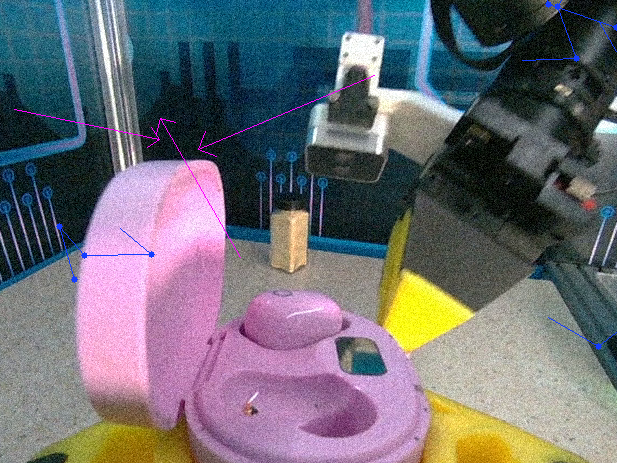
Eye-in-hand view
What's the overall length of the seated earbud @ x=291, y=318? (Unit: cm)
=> 2.0 centimetres
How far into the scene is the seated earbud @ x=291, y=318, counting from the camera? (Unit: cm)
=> 8.4 centimetres
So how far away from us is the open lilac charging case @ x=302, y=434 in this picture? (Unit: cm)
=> 5.5 centimetres
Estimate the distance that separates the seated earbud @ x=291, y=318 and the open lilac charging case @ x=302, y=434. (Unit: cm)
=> 3.1 centimetres
